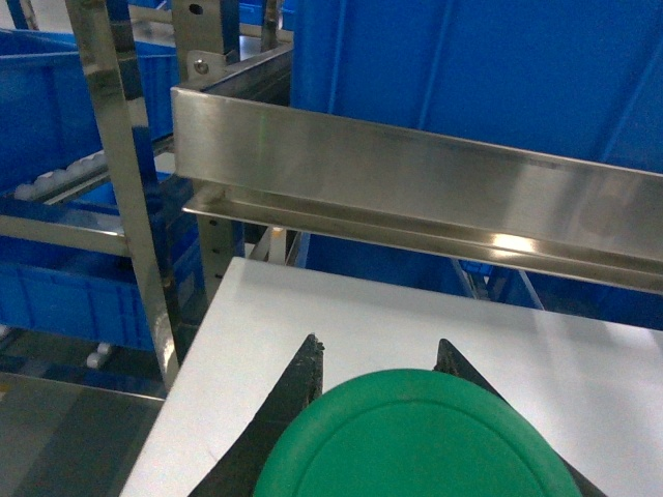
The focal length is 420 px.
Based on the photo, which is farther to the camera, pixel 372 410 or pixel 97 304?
pixel 97 304

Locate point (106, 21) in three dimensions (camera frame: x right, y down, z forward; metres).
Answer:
(-0.206, -0.208, 0.360)

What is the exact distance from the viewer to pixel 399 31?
0.916ft

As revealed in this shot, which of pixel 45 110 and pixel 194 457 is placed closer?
pixel 194 457

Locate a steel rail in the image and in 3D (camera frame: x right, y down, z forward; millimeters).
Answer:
(414, 197), at (57, -47, 324)

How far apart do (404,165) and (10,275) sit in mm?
870

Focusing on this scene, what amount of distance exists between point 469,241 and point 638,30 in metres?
0.18

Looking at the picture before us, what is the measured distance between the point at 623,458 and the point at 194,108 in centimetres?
43.3

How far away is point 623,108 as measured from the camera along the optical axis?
0.963ft

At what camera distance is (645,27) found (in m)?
0.27

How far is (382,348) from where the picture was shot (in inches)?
14.94

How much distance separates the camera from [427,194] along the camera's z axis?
321mm

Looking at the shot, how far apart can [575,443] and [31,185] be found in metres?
0.73

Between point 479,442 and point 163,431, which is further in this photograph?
point 163,431

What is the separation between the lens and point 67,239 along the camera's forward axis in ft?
1.82

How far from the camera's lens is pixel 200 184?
357 millimetres

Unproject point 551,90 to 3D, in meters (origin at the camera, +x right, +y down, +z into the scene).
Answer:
(0.148, -0.118, 0.291)

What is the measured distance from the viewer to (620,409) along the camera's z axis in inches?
14.54
